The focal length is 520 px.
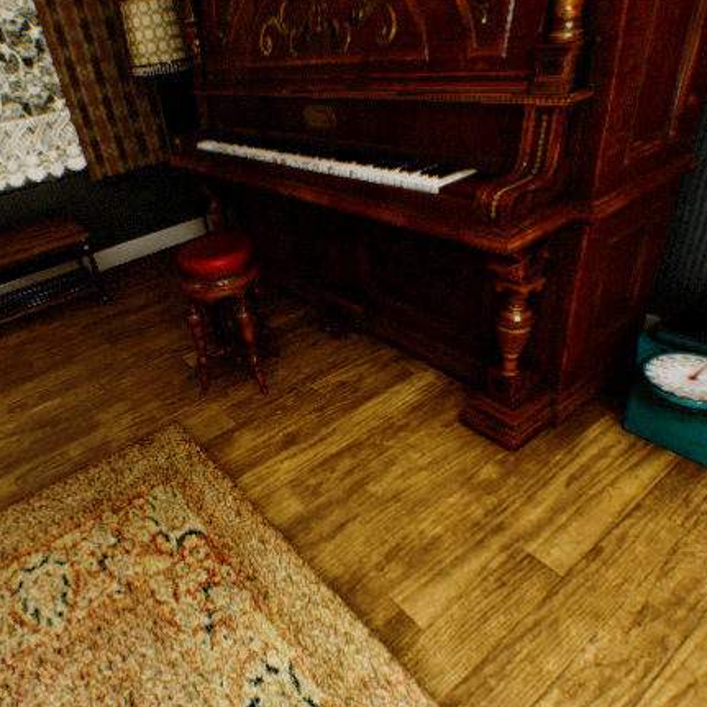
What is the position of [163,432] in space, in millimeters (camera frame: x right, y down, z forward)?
(-906, 372, 2375)

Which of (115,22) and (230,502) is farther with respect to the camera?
(115,22)

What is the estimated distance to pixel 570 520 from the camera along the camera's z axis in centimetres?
193

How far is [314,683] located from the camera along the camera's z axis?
4.75ft

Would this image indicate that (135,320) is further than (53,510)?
Yes

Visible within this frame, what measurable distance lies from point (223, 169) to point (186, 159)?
1.58 feet

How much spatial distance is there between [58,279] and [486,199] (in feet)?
11.2

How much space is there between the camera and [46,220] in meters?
3.70

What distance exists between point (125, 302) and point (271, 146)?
1728 mm

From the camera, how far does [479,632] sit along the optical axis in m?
1.60

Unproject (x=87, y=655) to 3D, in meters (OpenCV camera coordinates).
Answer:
(-0.82, 0.93, 1.51)

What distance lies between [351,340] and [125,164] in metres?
2.47

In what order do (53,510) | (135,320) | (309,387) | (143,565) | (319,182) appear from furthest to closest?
(135,320), (309,387), (319,182), (53,510), (143,565)

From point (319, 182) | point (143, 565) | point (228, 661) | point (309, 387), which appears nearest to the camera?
point (228, 661)

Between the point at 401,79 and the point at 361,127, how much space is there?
296 millimetres

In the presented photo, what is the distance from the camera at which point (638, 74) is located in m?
1.75

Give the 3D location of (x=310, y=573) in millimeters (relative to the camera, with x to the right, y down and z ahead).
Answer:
(-152, 734, 1740)

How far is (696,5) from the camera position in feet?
6.08

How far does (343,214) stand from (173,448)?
59.4 inches

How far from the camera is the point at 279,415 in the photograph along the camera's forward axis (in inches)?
97.9

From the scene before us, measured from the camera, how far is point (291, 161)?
96.4 inches

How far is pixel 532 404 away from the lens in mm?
2262
